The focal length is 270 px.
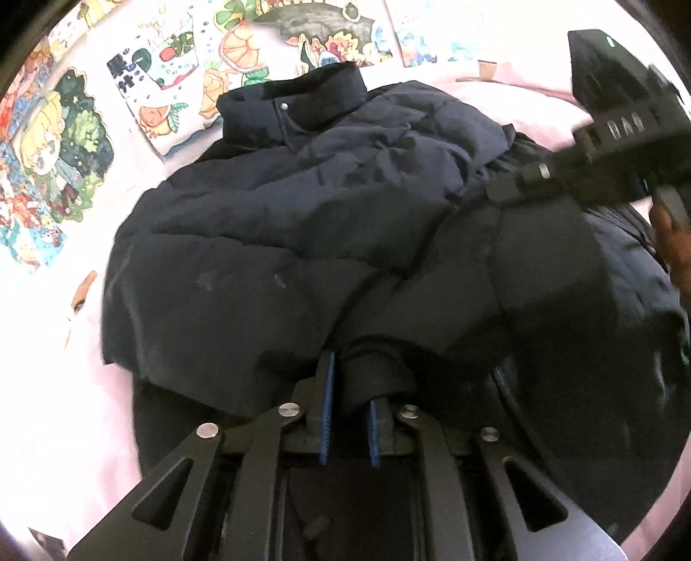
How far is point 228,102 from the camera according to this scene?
289mm

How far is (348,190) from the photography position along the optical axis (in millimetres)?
201

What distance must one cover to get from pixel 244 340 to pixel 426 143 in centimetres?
24.0

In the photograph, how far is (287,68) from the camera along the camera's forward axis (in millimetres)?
353

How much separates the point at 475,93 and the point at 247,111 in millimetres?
391

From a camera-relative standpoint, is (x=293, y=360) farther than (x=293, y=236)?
No

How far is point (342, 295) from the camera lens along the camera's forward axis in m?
0.140

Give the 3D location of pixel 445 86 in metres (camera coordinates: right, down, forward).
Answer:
(0.200, -0.411, 0.387)

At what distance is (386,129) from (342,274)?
8.26 inches

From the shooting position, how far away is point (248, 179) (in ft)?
0.936

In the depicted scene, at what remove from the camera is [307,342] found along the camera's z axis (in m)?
0.125

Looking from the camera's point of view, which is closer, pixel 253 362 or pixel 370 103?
pixel 253 362

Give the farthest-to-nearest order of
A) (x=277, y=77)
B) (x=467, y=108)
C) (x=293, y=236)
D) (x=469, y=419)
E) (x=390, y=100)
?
(x=277, y=77), (x=390, y=100), (x=467, y=108), (x=293, y=236), (x=469, y=419)

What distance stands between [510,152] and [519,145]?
2.1cm

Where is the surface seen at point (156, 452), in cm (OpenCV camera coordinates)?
(-13.2, 11.2, 12.3)

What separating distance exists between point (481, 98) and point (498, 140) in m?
0.199

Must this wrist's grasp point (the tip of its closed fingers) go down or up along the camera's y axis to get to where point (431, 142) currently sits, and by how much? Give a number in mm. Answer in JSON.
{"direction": "up", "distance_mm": 185}

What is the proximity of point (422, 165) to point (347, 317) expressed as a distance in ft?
0.542

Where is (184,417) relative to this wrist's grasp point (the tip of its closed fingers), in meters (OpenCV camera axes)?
(-0.109, 0.050, 0.009)

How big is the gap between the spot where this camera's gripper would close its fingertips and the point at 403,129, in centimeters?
26.1

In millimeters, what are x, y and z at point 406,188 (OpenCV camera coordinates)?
(50, -85, 205)

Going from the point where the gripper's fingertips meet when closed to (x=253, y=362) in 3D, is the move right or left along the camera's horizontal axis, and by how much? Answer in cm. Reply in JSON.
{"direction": "left", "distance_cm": 4.5}

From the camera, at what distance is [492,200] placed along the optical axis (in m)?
0.142

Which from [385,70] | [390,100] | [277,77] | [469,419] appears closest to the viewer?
[469,419]

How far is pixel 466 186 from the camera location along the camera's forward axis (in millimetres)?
226

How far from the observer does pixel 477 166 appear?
226mm

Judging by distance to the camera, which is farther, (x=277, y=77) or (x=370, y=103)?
(x=277, y=77)
